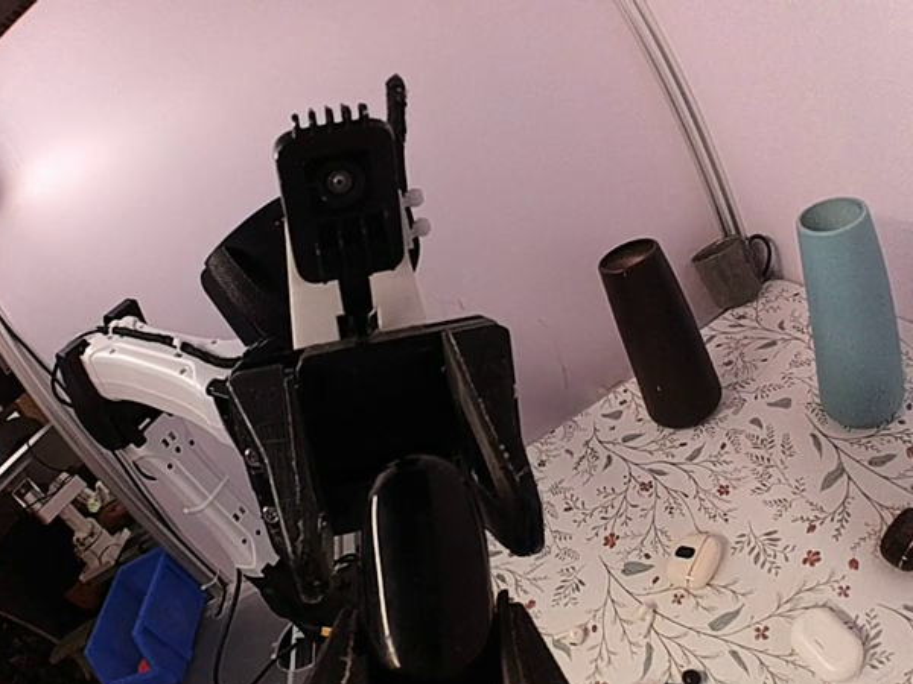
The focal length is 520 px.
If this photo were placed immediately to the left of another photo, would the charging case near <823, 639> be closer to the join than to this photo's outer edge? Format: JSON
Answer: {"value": "yes"}
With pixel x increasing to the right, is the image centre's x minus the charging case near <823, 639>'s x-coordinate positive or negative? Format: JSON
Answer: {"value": "negative"}
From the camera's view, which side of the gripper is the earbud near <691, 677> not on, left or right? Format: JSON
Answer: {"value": "left"}
